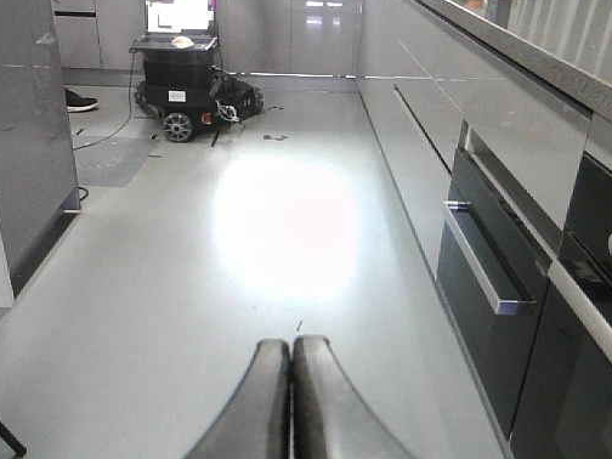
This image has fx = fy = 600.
1. depth of the laptop at pixel [180, 49]
Tell me briefly.
Maybe 2.73 metres.
2. how far is the laptop at pixel [180, 49] from the tall dark-grey block at pixel [18, 117] in real life
Tell me briefly.
About 1.19 metres, straight-line.
3. In this image, which is closer: point [249, 159] or the tall dark-grey block at pixel [18, 117]? Tell me briefly.
I'd say the tall dark-grey block at pixel [18, 117].
4. Which is farther out, point [32, 266] or point [460, 72]? Tell me briefly.
Point [32, 266] is the more distant one.
5. What's the distance to point [361, 119] from the camera position? Tell me briefly.
It's 3.38 metres away.
